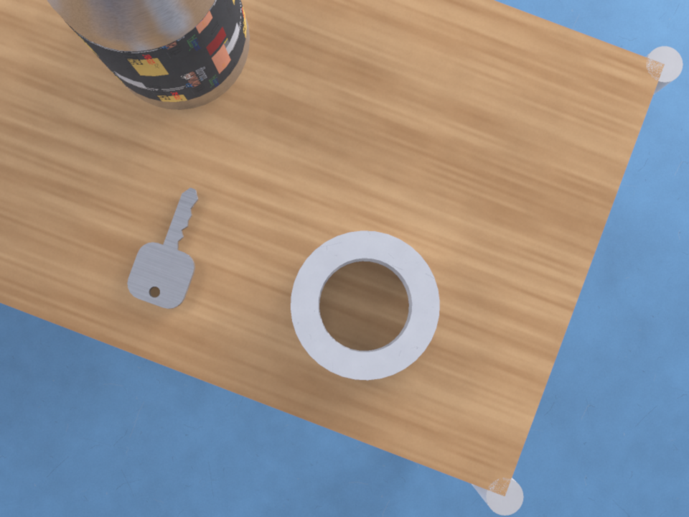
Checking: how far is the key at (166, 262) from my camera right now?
40.1 cm
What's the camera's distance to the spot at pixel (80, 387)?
72.8 cm
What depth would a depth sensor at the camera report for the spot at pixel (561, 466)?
72.6 cm
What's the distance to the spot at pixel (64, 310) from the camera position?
40.3 cm
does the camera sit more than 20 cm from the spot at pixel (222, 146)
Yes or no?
yes
